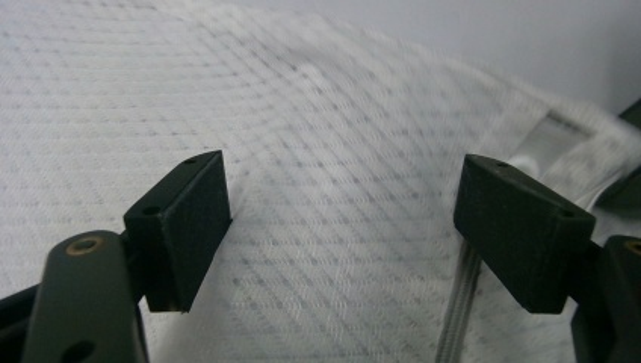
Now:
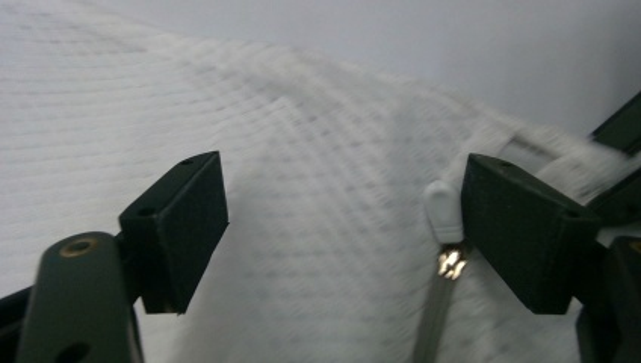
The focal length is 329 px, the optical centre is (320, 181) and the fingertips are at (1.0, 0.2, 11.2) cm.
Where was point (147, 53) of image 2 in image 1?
[158, 11]
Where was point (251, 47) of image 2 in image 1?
[275, 14]
